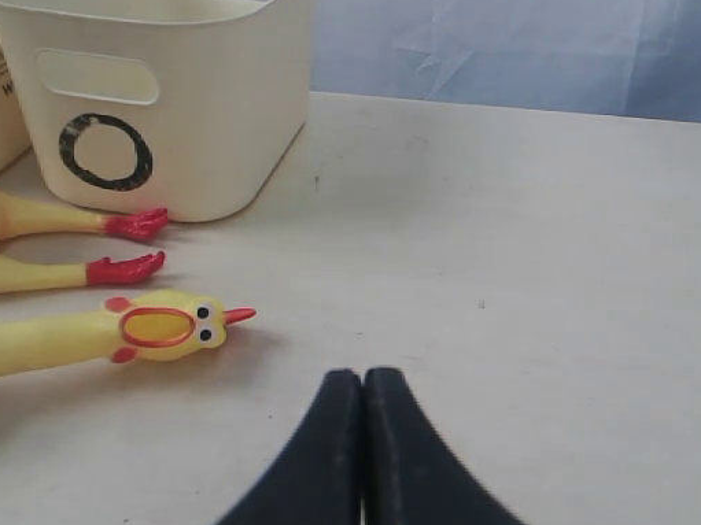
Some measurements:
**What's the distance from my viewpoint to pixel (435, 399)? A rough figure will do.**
35 cm

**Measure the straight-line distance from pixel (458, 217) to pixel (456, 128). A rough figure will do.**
15 cm

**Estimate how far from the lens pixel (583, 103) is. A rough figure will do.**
75 cm

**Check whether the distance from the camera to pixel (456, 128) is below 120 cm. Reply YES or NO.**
YES

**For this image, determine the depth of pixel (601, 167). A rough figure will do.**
57 cm

